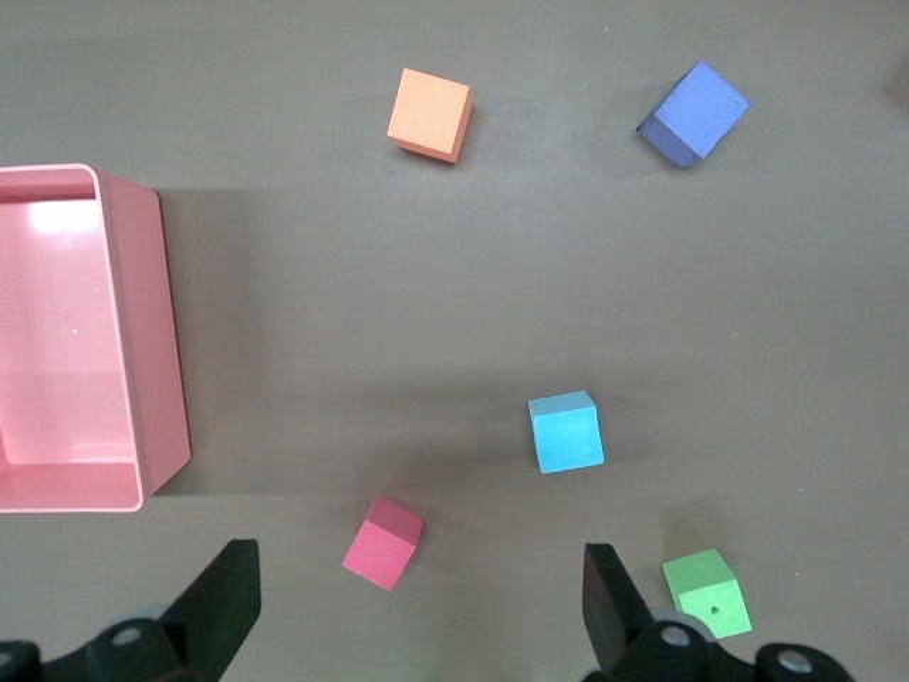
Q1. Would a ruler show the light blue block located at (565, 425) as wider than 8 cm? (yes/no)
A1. no

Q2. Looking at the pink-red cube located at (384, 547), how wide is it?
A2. 5.9 cm

